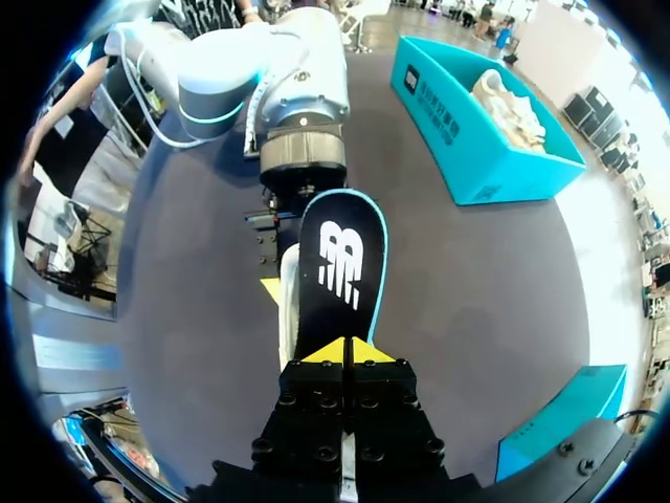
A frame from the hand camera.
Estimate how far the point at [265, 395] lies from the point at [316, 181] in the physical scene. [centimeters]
~25.3 cm
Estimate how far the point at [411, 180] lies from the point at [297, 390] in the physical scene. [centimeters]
~32.1 cm
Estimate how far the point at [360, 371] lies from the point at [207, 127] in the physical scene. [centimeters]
~32.7 cm
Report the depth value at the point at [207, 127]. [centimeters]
~21.5 cm
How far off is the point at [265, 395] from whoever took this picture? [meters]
~0.223 m
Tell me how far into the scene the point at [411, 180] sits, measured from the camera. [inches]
~12.5 in
